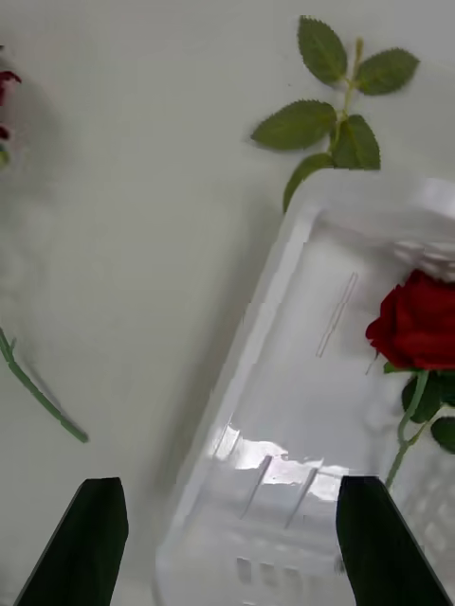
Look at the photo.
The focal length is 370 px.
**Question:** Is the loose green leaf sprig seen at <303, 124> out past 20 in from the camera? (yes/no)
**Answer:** No.

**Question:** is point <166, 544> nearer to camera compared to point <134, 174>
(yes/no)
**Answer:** No.

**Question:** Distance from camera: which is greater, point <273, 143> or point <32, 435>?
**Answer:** point <32, 435>

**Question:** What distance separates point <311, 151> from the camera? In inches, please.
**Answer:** 10.8

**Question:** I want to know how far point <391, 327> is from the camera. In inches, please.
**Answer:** 11.6

